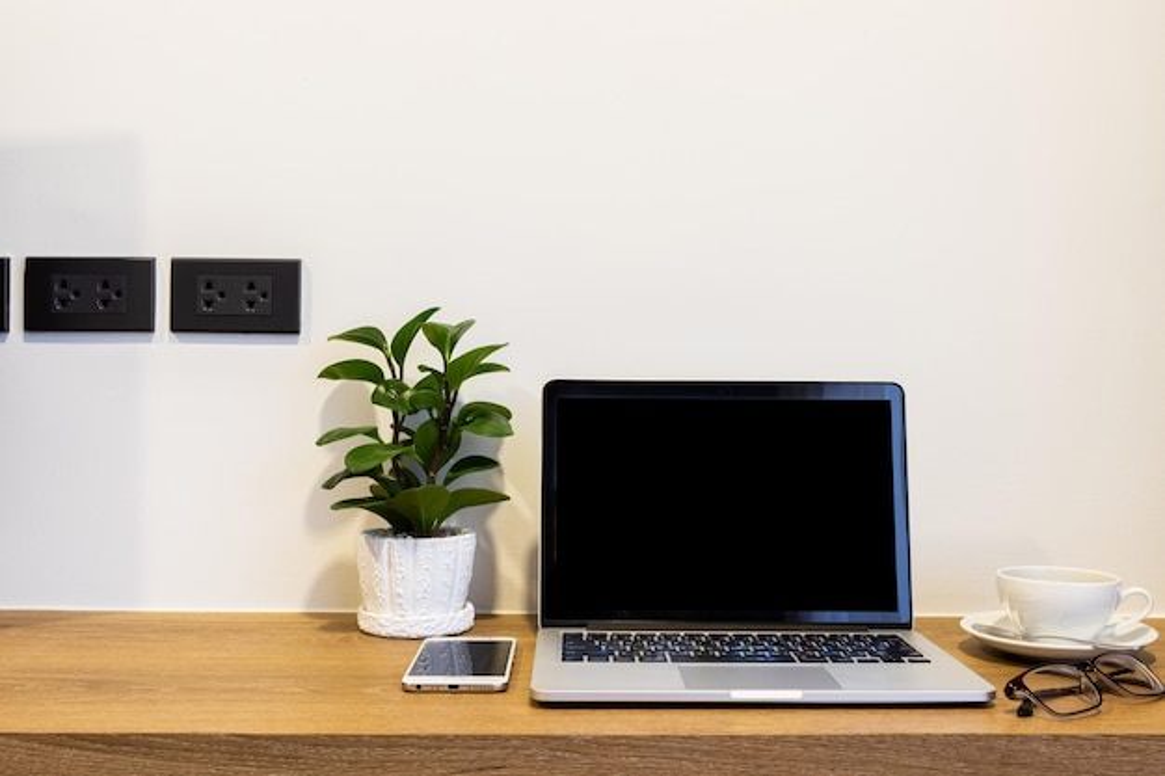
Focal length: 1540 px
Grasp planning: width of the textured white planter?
3.4 in.

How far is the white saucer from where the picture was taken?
44.8 in.

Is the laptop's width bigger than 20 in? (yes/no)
No.

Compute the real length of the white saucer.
5.7 in.

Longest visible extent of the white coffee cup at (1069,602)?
4.5 in.

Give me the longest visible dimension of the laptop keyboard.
10.7 in.

